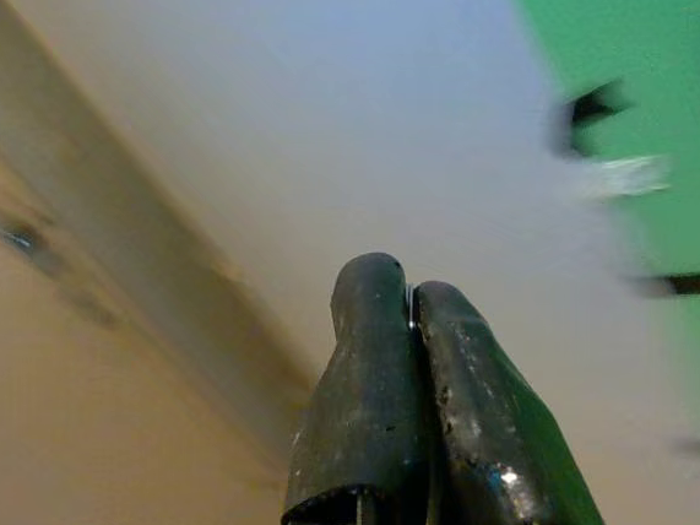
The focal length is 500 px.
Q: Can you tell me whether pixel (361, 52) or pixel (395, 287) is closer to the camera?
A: Pixel (395, 287)
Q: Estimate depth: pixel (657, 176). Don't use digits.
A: Ten inches
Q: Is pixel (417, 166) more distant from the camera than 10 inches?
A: Yes
